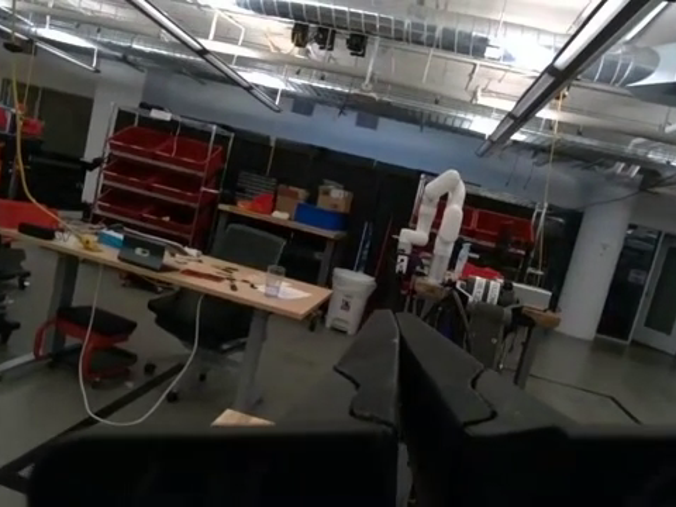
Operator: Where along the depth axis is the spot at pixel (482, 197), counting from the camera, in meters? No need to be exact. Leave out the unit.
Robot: 4.9
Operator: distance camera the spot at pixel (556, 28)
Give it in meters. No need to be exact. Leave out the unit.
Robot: 3.4
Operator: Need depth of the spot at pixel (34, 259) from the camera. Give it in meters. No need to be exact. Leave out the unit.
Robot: 4.9
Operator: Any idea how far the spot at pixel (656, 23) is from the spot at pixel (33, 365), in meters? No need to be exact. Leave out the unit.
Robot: 4.9
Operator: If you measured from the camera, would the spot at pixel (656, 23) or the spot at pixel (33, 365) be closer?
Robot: spot at pixel (33, 365)
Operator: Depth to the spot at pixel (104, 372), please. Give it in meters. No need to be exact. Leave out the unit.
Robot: 2.8
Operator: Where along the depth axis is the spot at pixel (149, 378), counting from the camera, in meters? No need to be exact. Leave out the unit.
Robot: 2.9
